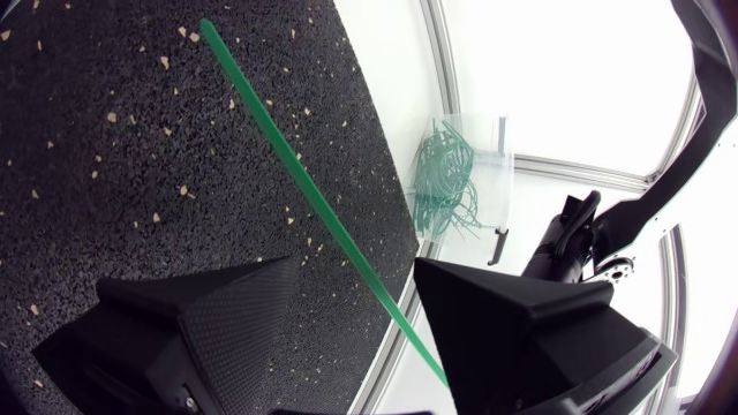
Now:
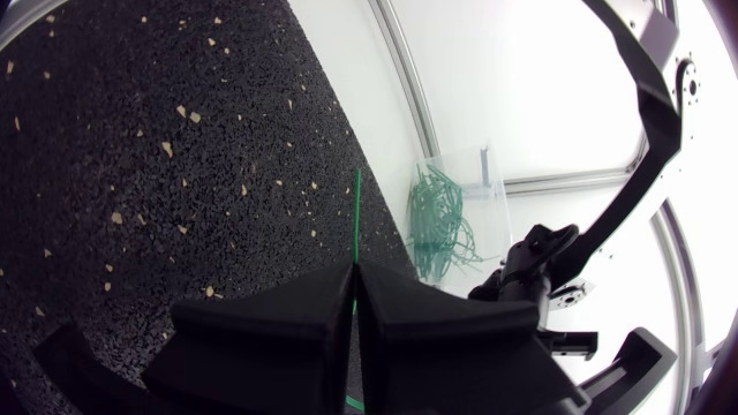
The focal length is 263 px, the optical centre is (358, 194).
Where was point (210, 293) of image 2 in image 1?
[183, 192]
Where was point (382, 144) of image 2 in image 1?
[395, 90]
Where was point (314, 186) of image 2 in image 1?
[307, 112]
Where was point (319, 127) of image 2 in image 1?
[322, 59]
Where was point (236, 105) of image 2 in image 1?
[236, 29]
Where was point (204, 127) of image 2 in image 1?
[202, 46]
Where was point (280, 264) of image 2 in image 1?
[258, 178]
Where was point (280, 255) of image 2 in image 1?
[260, 169]
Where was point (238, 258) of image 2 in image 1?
[215, 165]
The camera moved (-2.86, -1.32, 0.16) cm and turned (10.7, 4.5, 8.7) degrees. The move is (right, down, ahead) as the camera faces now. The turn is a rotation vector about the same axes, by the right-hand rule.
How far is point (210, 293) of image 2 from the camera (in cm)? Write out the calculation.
Same point in image 1: (183, 192)
Lens distortion: too large to triangulate
Estimated depth ≈ 10.6 cm
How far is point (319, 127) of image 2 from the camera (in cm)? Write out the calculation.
Same point in image 1: (322, 59)
Lens distortion: too large to triangulate
Estimated depth ≈ 21.2 cm
